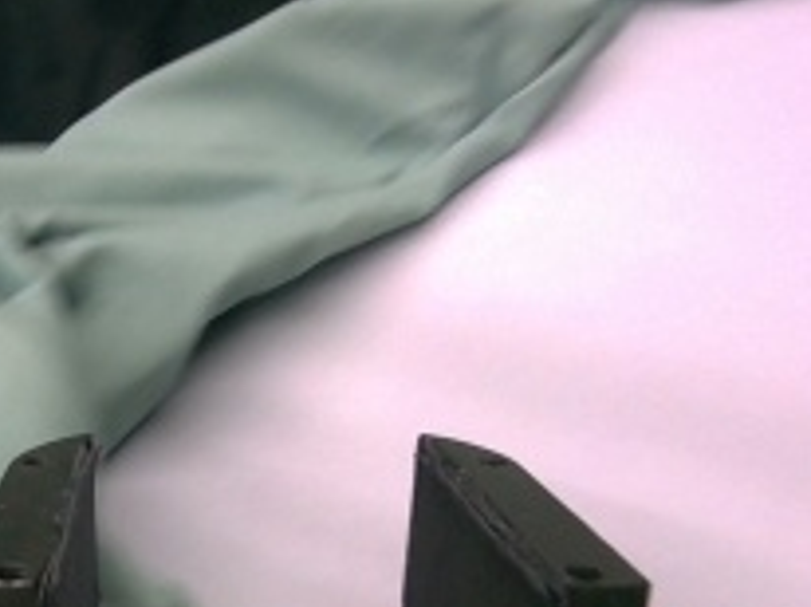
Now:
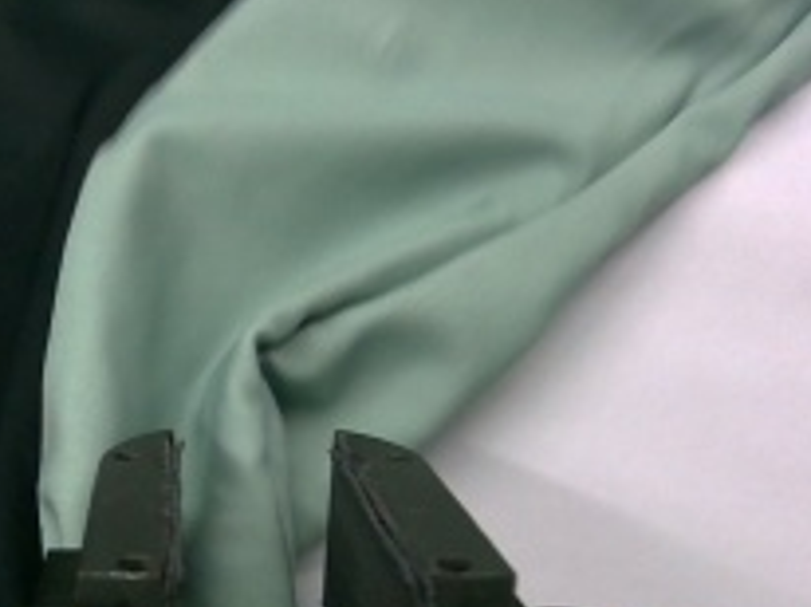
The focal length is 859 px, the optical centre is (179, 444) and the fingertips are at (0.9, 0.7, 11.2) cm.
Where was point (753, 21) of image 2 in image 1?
[434, 125]
